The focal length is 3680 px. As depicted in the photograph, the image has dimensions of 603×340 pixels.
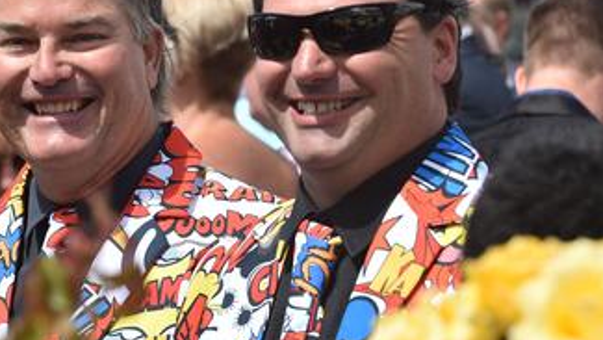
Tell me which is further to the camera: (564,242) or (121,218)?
(121,218)

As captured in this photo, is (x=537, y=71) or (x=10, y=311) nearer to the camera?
(x=10, y=311)

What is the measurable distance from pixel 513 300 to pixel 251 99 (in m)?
8.49

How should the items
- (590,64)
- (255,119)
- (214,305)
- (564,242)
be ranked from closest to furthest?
(564,242) → (214,305) → (590,64) → (255,119)

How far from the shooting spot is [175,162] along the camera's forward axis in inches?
271

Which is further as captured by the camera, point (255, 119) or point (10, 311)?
point (255, 119)

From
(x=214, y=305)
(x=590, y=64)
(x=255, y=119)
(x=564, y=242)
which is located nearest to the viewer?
(x=564, y=242)

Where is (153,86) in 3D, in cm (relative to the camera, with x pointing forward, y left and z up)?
(713, 29, 16)

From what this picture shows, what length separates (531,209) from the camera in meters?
4.05

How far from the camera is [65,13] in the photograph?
22.0 ft

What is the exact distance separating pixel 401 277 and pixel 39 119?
135 centimetres

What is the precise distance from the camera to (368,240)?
19.3 feet

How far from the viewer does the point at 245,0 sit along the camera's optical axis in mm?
9878

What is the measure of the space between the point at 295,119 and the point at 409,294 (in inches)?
27.4

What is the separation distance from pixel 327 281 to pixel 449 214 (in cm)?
22

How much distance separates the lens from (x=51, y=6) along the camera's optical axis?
670 cm

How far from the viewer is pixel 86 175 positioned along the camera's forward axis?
6822 mm

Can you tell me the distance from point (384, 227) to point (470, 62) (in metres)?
6.12

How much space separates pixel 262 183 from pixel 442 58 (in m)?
3.23

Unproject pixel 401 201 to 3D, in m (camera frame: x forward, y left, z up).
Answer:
(5.84, -0.16, -0.05)

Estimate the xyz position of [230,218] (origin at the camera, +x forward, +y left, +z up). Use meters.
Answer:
(6.66, 0.13, -0.09)

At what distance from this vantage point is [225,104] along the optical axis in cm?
972

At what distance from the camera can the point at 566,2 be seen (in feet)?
30.9
